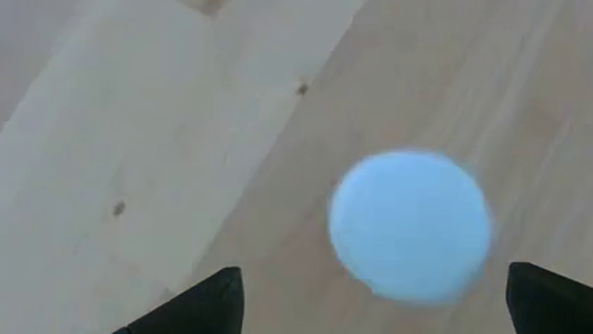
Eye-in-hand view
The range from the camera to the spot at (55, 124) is 18.6 cm.
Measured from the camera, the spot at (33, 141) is 18.6 cm away.
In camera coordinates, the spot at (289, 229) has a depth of 17.6 cm.
